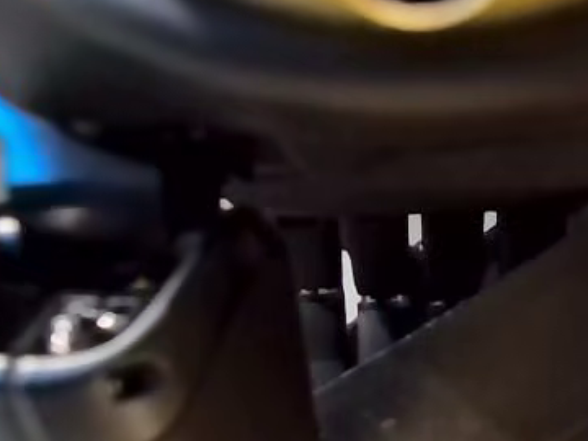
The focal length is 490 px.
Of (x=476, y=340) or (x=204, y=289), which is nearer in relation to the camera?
(x=204, y=289)

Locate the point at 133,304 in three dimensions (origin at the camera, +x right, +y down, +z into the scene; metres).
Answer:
(-0.016, 0.009, 0.054)

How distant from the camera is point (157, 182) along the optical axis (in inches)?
2.30

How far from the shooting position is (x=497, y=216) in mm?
90

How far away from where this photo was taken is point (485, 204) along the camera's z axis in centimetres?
7.0

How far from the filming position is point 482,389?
80 mm

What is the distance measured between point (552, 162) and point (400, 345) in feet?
0.13

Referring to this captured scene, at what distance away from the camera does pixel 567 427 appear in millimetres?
79

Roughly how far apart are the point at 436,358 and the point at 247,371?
37 mm

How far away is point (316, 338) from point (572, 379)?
0.05 meters

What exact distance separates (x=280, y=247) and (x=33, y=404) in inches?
1.25

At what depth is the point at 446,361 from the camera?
8.0cm

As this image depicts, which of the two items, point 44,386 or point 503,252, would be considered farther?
point 503,252

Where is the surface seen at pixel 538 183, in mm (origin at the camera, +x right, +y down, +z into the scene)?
(33, -5, 64)

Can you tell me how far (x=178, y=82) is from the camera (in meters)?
0.06

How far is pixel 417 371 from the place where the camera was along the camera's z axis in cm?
8.1
